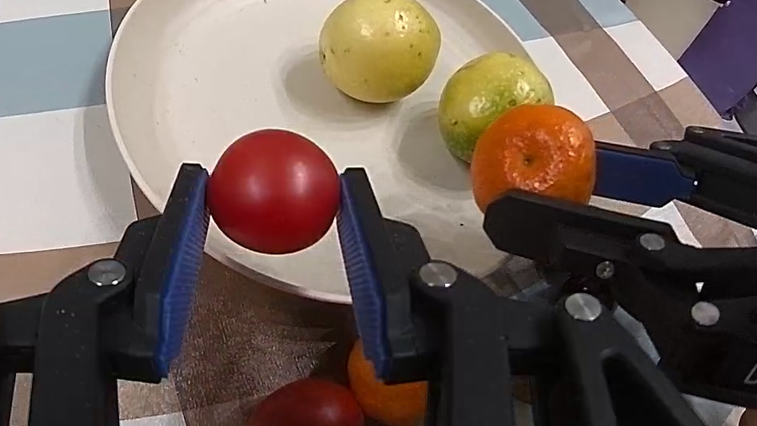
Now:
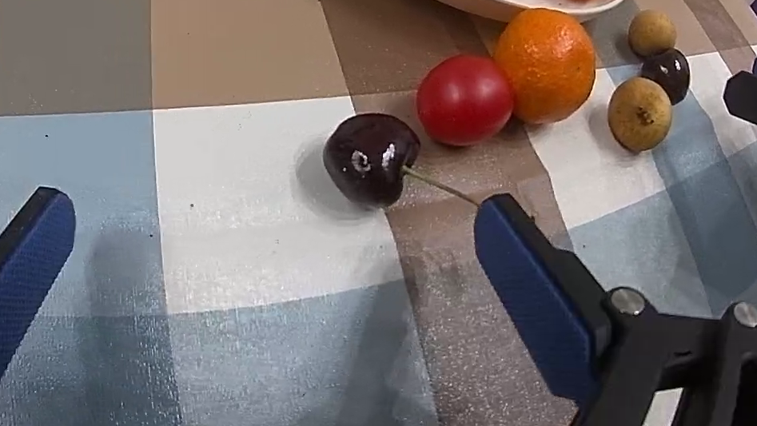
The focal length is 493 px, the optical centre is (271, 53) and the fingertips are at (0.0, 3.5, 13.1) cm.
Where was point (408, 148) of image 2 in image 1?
out of view
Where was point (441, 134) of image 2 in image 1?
out of view
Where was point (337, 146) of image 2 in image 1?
out of view
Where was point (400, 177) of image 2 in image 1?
out of view
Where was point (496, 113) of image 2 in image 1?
out of view
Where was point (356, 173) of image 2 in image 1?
out of view
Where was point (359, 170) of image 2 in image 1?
out of view
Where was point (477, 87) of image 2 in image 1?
[318, 420]
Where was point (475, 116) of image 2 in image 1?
out of view
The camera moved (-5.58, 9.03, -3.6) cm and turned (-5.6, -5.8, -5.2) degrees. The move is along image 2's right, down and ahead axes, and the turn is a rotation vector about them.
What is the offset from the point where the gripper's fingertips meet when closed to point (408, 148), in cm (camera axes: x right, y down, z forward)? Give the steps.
Match in image 1: out of view, so can't triangulate
Estimated depth ≈ 14.9 cm
Right of the camera ≈ 4.3 cm
Down from the camera ≈ 3.0 cm
Offset = (right, down, depth) - fingertips = (4.3, 3.0, 14.9) - (0.0, 3.5, 13.1) = (4.3, -0.5, 1.8) cm
Would closing now pinch that exact spot? no
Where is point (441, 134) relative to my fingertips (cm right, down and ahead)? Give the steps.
Match in image 1: out of view, so can't triangulate
Estimated depth ≈ 16.3 cm
Right of the camera ≈ 5.9 cm
Down from the camera ≈ 2.8 cm
Offset = (right, down, depth) - fingertips = (5.9, 2.8, 16.3) - (0.0, 3.5, 13.1) = (5.9, -0.7, 3.2) cm
Would closing now pinch that exact spot? no
